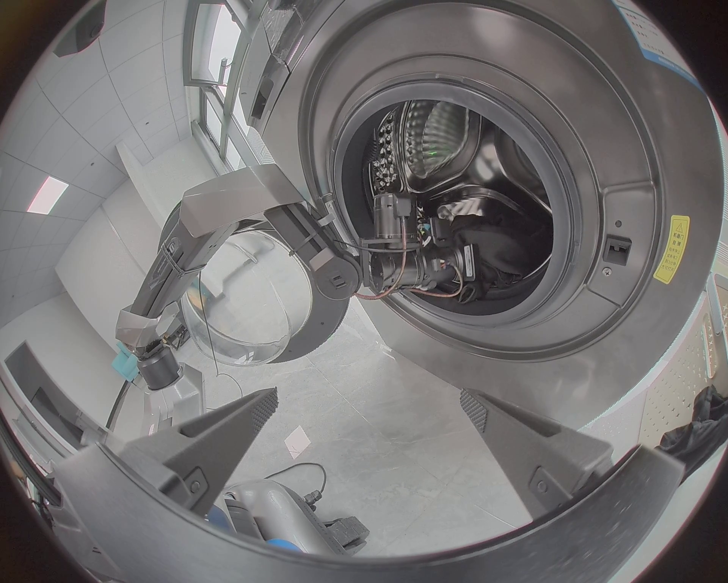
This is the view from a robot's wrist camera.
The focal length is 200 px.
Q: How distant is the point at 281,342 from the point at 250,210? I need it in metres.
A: approximately 0.252 metres
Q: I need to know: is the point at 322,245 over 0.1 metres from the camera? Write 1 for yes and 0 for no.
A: 1
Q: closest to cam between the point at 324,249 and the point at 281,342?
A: the point at 324,249
